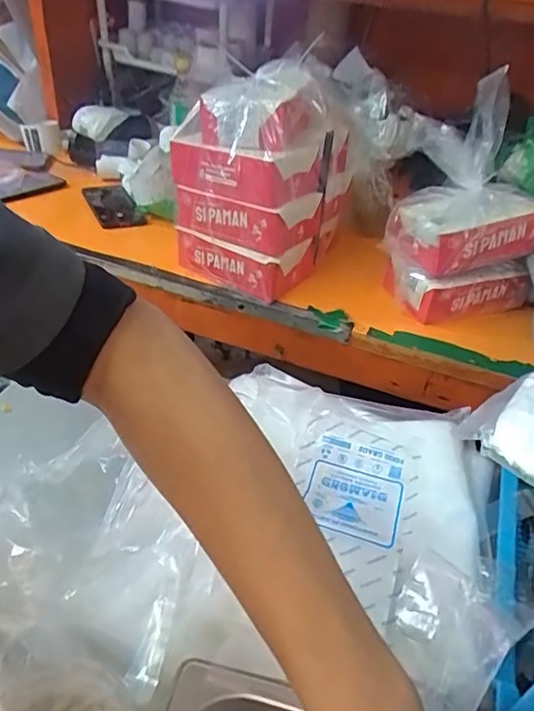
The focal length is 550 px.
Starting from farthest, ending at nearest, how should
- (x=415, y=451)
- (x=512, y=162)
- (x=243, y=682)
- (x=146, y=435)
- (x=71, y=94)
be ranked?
(x=71, y=94)
(x=512, y=162)
(x=415, y=451)
(x=243, y=682)
(x=146, y=435)

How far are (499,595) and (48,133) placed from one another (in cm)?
118.9

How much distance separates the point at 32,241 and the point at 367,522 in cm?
33.8

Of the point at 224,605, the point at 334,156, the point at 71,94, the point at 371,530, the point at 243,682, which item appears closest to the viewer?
the point at 243,682

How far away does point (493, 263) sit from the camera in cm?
74.5

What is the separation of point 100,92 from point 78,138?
112 mm

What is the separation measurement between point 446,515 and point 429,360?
27.2 cm

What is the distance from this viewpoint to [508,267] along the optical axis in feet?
2.483

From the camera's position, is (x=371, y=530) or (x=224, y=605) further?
(x=371, y=530)

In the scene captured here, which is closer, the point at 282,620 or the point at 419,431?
the point at 282,620

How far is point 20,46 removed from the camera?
1151 millimetres

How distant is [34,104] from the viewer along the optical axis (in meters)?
1.169

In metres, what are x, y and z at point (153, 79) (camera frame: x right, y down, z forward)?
(-0.244, -0.598, 1.195)

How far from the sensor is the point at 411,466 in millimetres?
509

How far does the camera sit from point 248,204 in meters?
0.720

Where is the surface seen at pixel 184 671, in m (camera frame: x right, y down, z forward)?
(-0.047, 0.181, 0.317)

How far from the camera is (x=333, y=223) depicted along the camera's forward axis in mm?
901

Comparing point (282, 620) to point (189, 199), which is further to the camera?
point (189, 199)

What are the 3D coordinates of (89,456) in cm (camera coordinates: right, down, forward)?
(-16.1, 9.2, 50.2)

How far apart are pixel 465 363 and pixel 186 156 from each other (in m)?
0.463

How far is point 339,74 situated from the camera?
118.8 cm

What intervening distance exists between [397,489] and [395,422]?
0.080 m

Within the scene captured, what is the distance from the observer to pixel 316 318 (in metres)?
0.747
